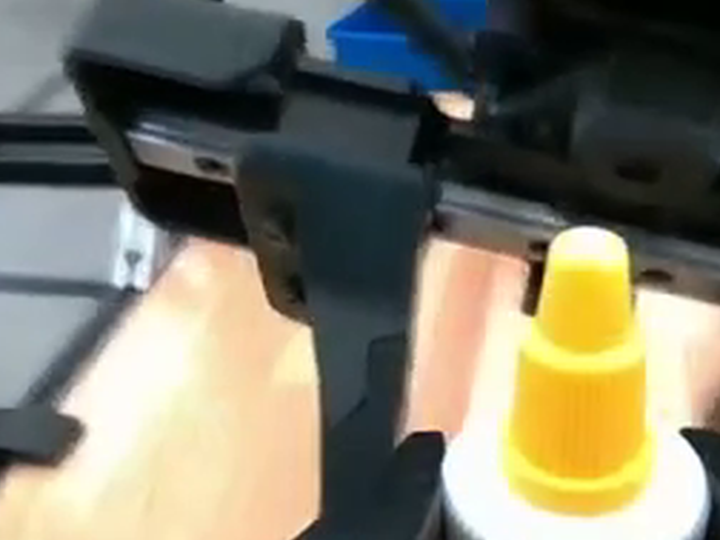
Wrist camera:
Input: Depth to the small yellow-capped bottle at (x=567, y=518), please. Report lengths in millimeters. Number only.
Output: 80
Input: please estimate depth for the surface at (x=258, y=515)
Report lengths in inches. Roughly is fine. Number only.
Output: 14
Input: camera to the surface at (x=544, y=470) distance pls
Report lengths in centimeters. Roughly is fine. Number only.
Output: 8
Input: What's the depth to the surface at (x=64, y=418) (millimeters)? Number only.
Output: 405
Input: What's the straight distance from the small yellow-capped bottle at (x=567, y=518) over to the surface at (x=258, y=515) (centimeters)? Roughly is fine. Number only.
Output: 29
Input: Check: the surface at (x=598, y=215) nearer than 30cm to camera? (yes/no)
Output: Yes.
